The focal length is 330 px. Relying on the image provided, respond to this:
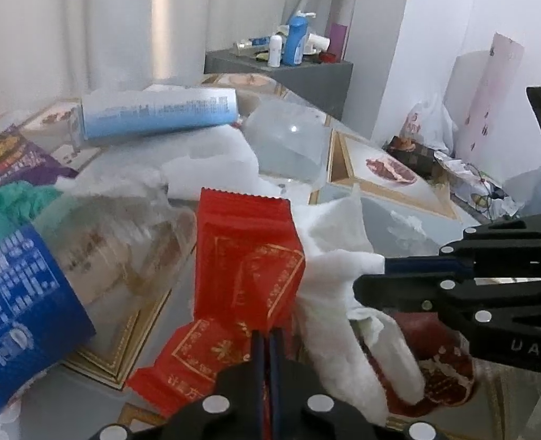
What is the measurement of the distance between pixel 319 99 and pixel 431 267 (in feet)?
3.779

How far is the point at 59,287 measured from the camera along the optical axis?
101 mm

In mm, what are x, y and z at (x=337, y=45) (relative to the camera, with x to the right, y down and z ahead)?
(269, -713, 1158)

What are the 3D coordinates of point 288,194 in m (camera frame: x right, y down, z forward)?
(0.013, -0.019, 0.242)

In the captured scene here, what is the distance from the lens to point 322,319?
12.7cm

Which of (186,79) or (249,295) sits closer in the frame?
(249,295)

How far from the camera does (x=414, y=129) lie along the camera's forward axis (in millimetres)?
1409

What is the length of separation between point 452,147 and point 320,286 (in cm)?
162.3

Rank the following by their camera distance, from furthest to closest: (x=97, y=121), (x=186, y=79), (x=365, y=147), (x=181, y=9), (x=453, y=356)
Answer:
(x=181, y=9), (x=186, y=79), (x=365, y=147), (x=97, y=121), (x=453, y=356)

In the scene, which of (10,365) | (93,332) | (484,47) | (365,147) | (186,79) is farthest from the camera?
(484,47)

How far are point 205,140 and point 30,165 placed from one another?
0.161 metres

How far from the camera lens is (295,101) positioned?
44.0 centimetres

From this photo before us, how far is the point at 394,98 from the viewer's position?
1.326 metres

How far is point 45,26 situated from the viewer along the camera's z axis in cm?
70.2

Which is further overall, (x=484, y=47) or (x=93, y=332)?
(x=484, y=47)

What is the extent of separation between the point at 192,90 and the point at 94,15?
3.019 ft

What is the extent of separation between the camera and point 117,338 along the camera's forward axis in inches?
5.35

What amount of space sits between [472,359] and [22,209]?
0.268m

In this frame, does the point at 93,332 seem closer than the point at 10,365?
No

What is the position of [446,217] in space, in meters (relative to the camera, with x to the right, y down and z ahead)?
(0.155, -0.006, 0.257)

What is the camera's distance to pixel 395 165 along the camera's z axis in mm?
318

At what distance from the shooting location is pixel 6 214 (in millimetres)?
134

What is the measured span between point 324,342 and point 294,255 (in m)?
0.038
